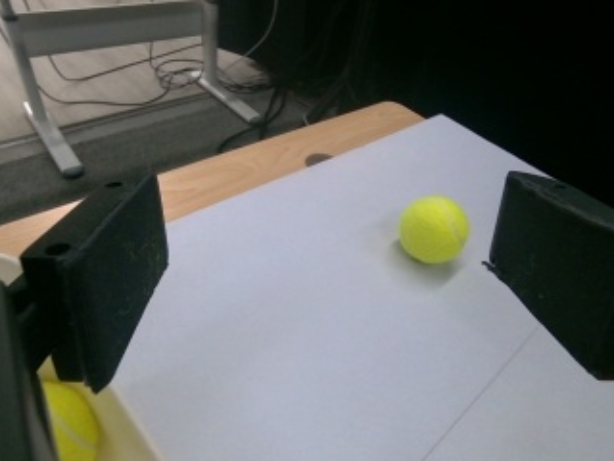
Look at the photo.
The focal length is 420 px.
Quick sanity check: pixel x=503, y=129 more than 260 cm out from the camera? nope
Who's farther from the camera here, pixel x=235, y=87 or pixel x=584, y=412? pixel x=235, y=87
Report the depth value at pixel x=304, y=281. 38.1 cm
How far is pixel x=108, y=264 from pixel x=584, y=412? 38.9 cm
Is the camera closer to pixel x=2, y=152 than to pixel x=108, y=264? nope
